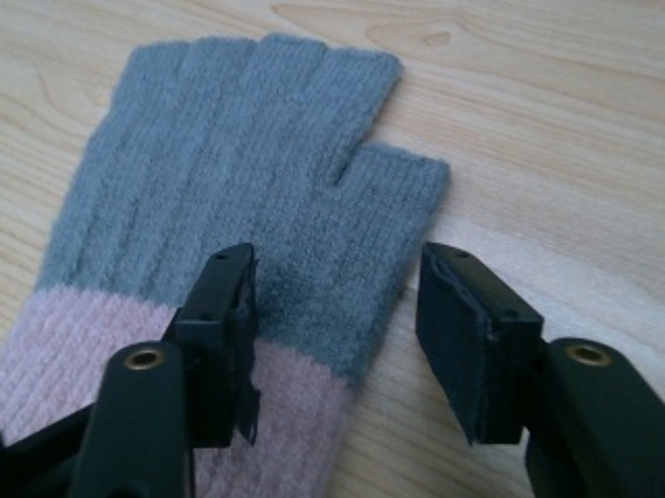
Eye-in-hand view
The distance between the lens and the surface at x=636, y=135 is 0.132 m.
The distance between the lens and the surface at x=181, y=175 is 0.134 m.
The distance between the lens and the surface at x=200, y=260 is 0.102 m.
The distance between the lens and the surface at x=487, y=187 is 0.128 m.
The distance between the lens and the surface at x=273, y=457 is 0.084 m.
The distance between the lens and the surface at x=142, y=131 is 0.143 m.
